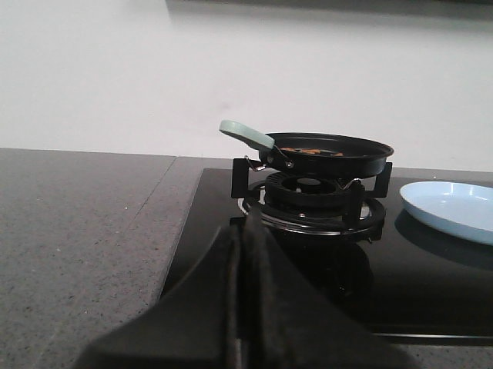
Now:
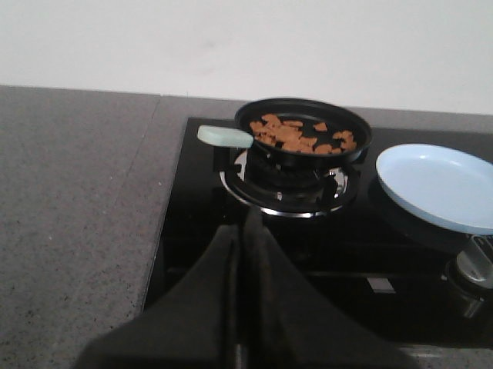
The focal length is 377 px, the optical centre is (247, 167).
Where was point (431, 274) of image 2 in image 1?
[483, 281]
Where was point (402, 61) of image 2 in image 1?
[408, 119]
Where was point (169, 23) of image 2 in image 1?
[188, 88]
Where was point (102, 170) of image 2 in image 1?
[116, 202]
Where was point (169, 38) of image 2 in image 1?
[187, 102]
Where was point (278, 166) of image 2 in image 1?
[299, 189]
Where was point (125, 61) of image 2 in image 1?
[144, 124]
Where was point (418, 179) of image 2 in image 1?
[446, 211]
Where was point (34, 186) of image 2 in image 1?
[46, 213]
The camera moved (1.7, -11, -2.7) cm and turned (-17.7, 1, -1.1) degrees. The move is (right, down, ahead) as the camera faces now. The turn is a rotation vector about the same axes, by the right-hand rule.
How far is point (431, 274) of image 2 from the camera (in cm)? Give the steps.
Match in image 1: (483, 281)
Lens distortion: small
With the camera's turn undone = (483, 281) rotated by (17.7, -1, 1.1) degrees = (463, 165)
Disparity in y = 165 - 274 = -109 px
Pixels from centre = 165 - 167 = -2 px
Depth = (focal length × move down - pixels from centre × move ahead) / disparity = (377 × (-11) - (-2) × (-2.7)) / (-109) = (-4147 - 5.4) / (-109) = -4152.4 / (-109) = 38.1 cm
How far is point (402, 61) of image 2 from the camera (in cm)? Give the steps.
Match in image 1: (408, 119)
Lens distortion: small
With the camera's turn undone = (408, 119) rotated by (17.7, -1, 1.1) degrees = (417, -4)
Disparity in y = -4 - 61 = -65 px
Pixels from centre = -4 - 167 = -171 px
Depth = (focal length × move down - pixels from centre × move ahead) / disparity = (377 × (-11) - (-171) × (-2.7)) / (-65) = (-4147 - 461.7) / (-65) = -4608.7 / (-65) = 70.9 cm
